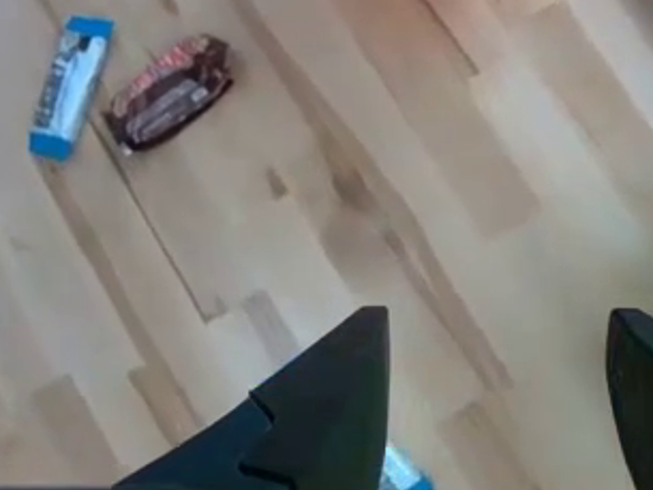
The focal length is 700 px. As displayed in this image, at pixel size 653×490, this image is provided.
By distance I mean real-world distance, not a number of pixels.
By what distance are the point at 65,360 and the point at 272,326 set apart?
5.18 inches

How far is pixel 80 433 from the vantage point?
1.516 feet

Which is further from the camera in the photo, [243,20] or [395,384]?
[243,20]

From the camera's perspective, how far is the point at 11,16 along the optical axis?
0.501 m

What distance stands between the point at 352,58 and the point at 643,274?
23.3 centimetres

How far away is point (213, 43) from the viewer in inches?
17.97

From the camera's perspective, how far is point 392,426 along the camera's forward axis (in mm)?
428

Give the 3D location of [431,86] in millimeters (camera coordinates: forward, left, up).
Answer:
(446, -69, 103)

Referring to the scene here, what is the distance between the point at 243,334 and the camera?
1.477 ft

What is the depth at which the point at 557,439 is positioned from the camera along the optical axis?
409mm

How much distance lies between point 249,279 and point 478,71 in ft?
0.650

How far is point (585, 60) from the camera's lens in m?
0.429

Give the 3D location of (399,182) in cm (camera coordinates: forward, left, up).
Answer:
(44.3, -4.7, 4.0)

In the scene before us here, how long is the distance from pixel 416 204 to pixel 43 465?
0.918 feet

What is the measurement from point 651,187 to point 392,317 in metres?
0.184

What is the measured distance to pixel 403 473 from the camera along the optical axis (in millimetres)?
416

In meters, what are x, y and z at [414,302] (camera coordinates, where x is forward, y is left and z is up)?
(0.433, -0.056, -0.036)

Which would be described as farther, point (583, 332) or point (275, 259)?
point (275, 259)

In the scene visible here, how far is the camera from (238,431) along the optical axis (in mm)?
69

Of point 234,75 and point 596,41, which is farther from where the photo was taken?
point 234,75

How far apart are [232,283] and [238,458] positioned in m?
0.394
